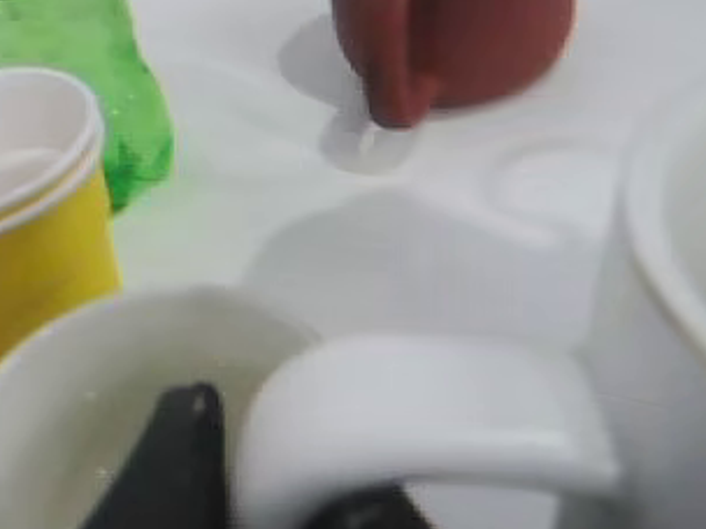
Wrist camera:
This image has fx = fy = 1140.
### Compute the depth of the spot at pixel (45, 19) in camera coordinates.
about 0.356 m

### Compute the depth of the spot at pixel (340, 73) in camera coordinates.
about 0.459 m

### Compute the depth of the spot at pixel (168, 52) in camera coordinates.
about 0.494 m

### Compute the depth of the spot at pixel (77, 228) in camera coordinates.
about 0.299 m

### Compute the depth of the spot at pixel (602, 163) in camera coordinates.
about 0.390 m

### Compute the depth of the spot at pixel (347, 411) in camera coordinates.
about 0.089 m

